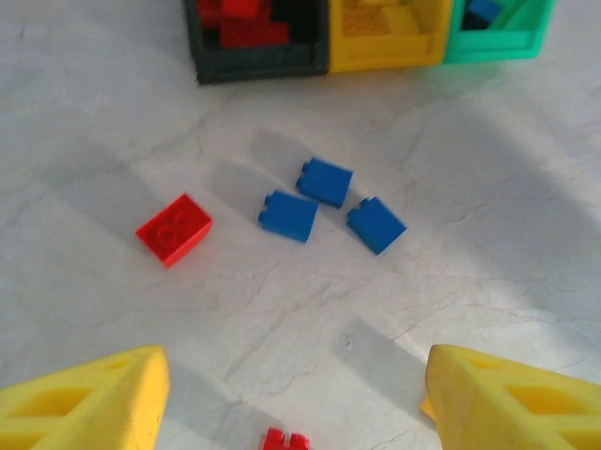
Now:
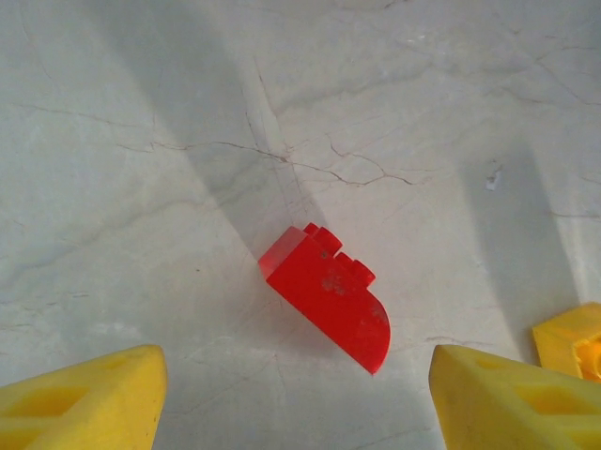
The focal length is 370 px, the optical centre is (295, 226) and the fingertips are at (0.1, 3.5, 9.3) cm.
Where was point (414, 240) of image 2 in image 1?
[328, 400]
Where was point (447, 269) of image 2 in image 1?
[355, 404]
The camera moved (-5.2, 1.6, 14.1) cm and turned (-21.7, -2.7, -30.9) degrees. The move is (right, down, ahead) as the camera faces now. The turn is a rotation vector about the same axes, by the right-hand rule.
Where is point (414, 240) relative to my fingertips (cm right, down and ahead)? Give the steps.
Same point in image 1: (328, 400)
Lens distortion: small
Corrected for the turn = (328, 400) rotated by (21.7, 2.7, 30.9) degrees = (291, 252)
Disparity in x = 291 - 414 = -123 px
Pixels from centre = 291 - 295 = -4 px
Depth = (focal length · move right - pixels from centre · move ahead) / disparity = (370 · (-5.2) - (-4) · 14.1) / (-123) = (-1924 - (-56.4)) / (-123) = -1867.6 / (-123) = 15.2 cm
Right of the camera = (x - centre x) · depth / focal length = (414 - 295) · 15.2 / 370 = 4.9 cm
Down from the camera = (y - centre y) · depth / focal length = (240 - 226) · 15.2 / 370 = 0.6 cm
Offset = (right, down, depth) - fingertips = (4.9, 0.6, 15.2) - (0.1, 3.5, 9.3) = (4.8, -2.9, 5.9) cm
Would closing now pinch that exact spot? no
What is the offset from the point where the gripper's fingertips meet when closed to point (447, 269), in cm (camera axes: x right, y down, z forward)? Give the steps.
Same point in image 1: (355, 404)
Lens distortion: small
Corrected for the turn = (355, 404) rotated by (21.7, 2.7, 30.9) degrees = (310, 267)
Disparity in x = 310 - 447 = -137 px
Pixels from centre = 310 - 295 = 15 px
Depth = (focal length · move right - pixels from centre · move ahead) / disparity = (370 · (-5.2) - 15 · 14.1) / (-137) = (-1924 - 211.5) / (-137) = -2135.5 / (-137) = 15.6 cm
Right of the camera = (x - centre x) · depth / focal length = (447 - 295) · 15.6 / 370 = 6.4 cm
Down from the camera = (y - centre y) · depth / focal length = (269 - 226) · 15.6 / 370 = 1.8 cm
Offset = (right, down, depth) - fingertips = (6.4, 1.8, 15.6) - (0.1, 3.5, 9.3) = (6.3, -1.7, 6.3) cm
Would closing now pinch that exact spot? no
